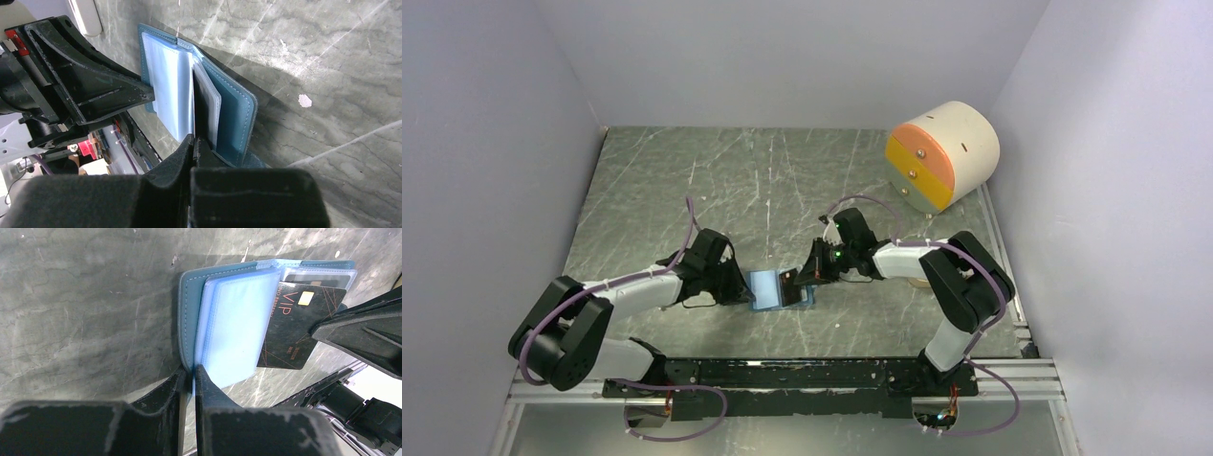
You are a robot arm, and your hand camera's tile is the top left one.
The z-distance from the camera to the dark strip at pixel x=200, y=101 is 152 millimeters.
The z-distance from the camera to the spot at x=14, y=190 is 804 millimeters.
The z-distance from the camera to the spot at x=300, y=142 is 115 millimeters.
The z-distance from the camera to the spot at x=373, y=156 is 88 millimeters.
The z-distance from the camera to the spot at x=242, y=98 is 118 millimeters.
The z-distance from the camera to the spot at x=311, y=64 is 96 millimeters.
